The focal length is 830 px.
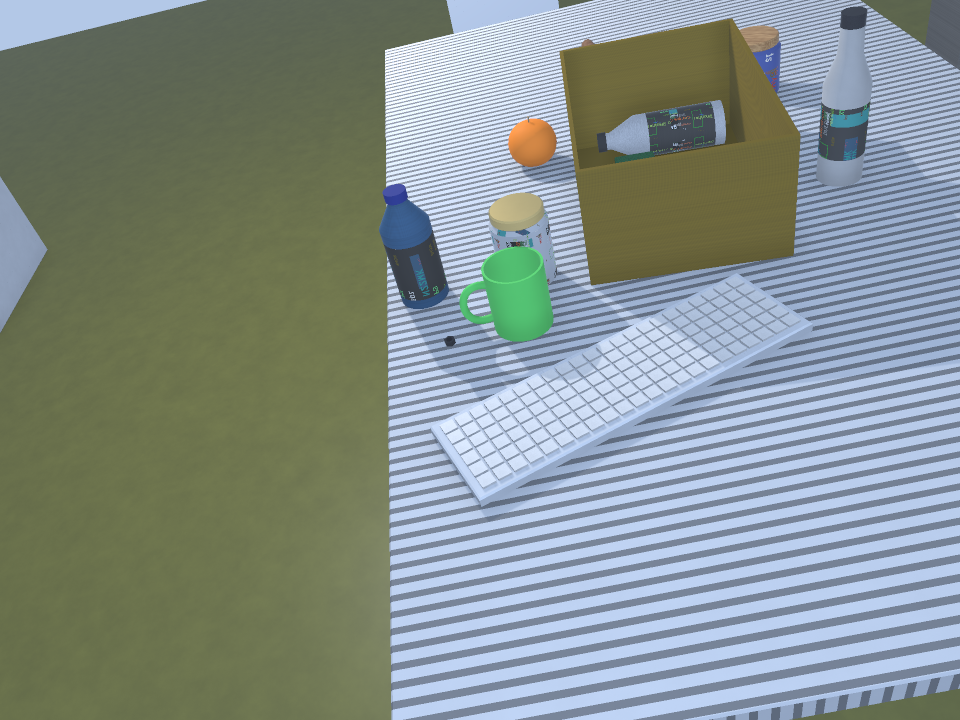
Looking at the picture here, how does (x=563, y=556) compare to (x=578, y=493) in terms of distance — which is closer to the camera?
(x=563, y=556)

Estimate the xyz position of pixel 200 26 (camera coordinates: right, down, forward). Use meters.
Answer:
(-1.640, -1.956, 4.851)

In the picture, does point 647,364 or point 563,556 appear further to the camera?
point 647,364

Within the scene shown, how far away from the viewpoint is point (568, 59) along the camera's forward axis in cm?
127.6

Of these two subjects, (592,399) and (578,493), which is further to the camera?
(592,399)

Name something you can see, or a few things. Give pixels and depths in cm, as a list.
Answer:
- keyboard (614,385): 92.7 cm

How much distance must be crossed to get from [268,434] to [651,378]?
1363mm

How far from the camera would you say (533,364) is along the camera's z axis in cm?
100.5

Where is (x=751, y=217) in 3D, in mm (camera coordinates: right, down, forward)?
(336, -177, 1025)

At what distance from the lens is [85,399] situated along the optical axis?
2.331 meters

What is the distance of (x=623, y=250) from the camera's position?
3.481 ft

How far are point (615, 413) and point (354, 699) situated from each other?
895 mm

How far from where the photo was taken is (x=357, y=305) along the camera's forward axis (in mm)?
2409

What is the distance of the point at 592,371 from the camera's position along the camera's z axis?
950 mm

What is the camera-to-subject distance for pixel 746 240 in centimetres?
104.7

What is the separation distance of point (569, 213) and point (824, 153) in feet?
1.183

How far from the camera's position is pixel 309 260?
2.650 m

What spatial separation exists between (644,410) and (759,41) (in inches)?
29.76
